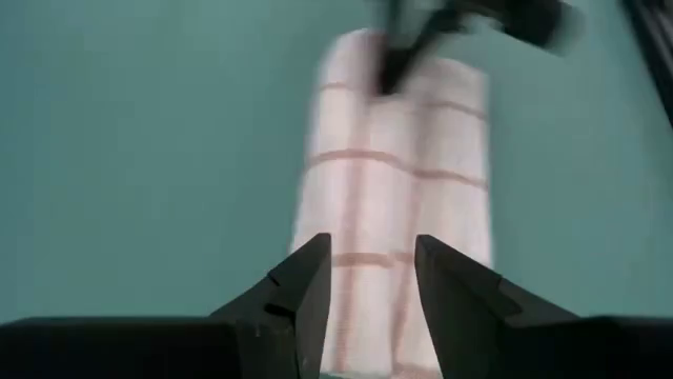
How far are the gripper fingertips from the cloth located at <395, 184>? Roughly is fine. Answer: roughly 0.13 metres
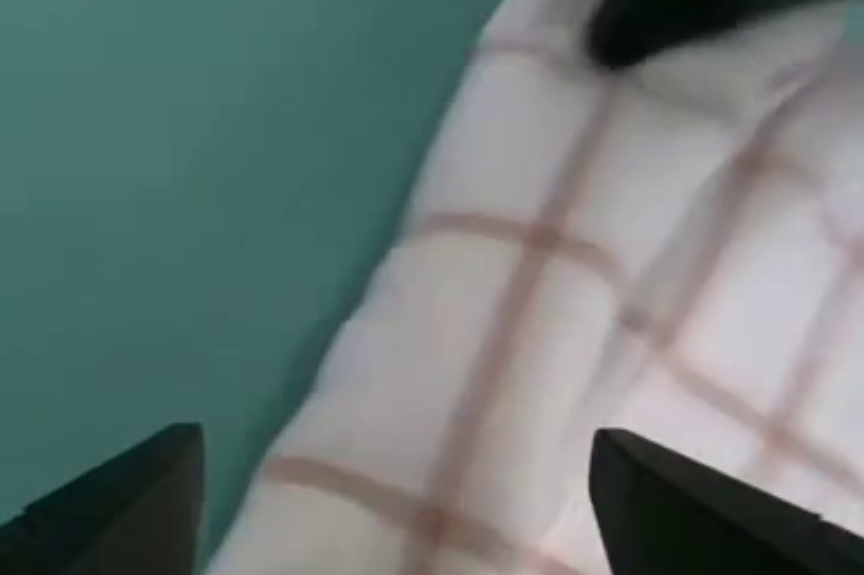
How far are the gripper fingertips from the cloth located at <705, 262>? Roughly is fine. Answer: roughly 0.17 metres
